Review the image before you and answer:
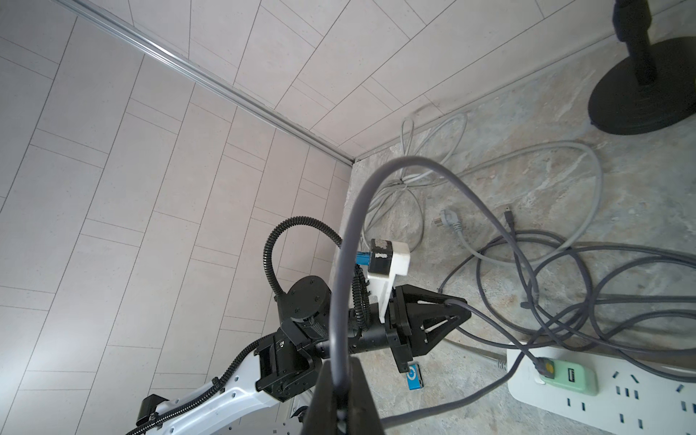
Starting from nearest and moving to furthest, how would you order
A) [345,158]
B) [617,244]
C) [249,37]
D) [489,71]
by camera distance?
[617,244], [489,71], [249,37], [345,158]

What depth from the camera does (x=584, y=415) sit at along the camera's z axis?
0.920 feet

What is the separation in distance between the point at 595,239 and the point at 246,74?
0.80 m

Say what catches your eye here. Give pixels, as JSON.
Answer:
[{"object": "grey cable", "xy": [339, 293]}]

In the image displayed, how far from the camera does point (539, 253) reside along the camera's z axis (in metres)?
0.38

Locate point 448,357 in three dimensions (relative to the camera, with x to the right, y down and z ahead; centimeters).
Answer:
(20.7, 22.0, 45.4)

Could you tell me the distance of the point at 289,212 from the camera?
0.85 m

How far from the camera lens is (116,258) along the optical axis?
61.9 cm

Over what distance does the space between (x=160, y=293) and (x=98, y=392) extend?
24.6cm

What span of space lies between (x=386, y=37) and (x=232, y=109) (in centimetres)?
50.4

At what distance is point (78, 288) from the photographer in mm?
583

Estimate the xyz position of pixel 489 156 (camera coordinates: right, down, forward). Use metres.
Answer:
(0.308, -0.140, 0.491)

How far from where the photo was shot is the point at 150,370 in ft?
2.13

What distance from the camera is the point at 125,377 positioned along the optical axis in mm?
625

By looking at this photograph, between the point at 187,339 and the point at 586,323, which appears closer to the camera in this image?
the point at 586,323

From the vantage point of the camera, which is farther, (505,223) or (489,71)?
(489,71)

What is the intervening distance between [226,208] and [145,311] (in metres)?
0.33

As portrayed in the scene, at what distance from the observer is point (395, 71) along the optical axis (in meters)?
0.55
